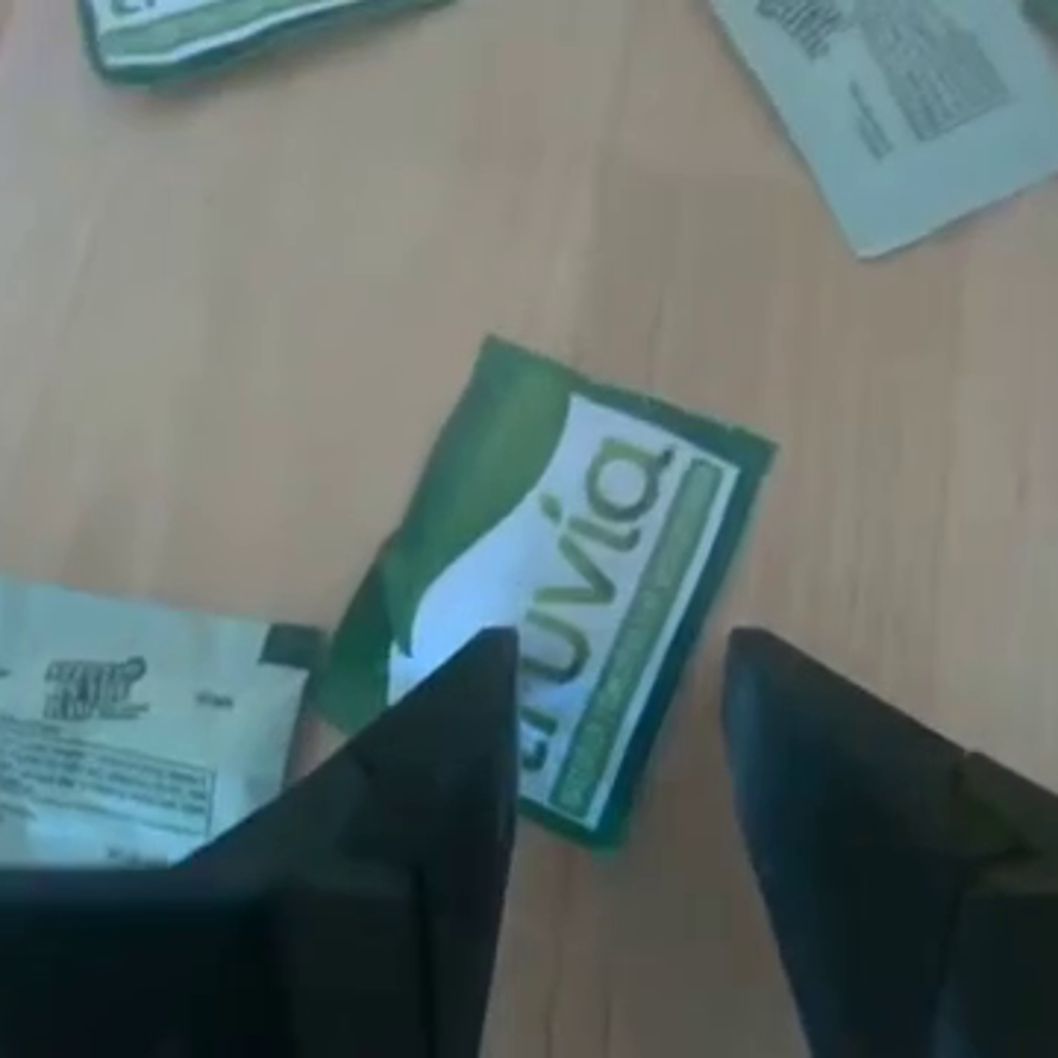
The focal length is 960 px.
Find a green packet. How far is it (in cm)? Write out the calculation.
Location: (542, 589)
Edges: (396, 529), (691, 647)
Size in pixels = √((691 − 396)² + (647 − 529)²) = 318 px
True size ≈ 3.8 cm
Depth = focal length × true size / size in pixels = 960 × 3.8 / 318 = 11.5 cm
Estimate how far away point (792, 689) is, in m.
0.09
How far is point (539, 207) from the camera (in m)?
0.13
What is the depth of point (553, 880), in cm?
10.7
